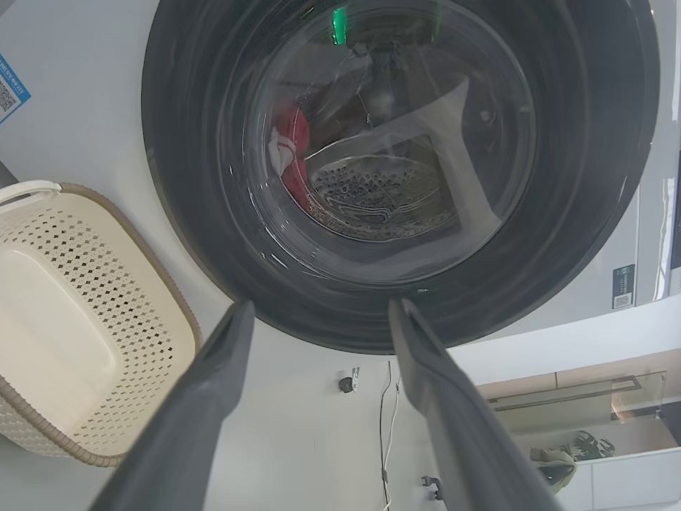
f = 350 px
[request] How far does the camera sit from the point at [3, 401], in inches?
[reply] around 9.9 inches
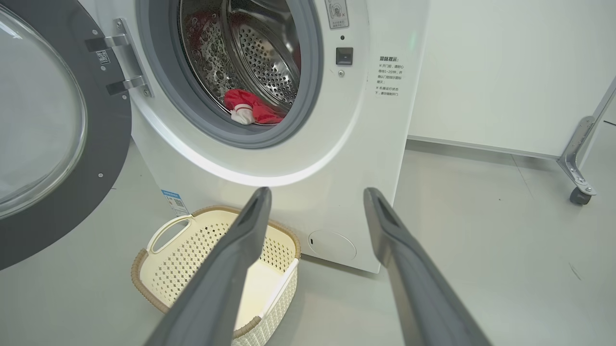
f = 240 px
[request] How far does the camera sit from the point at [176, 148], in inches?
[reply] around 20.0 inches
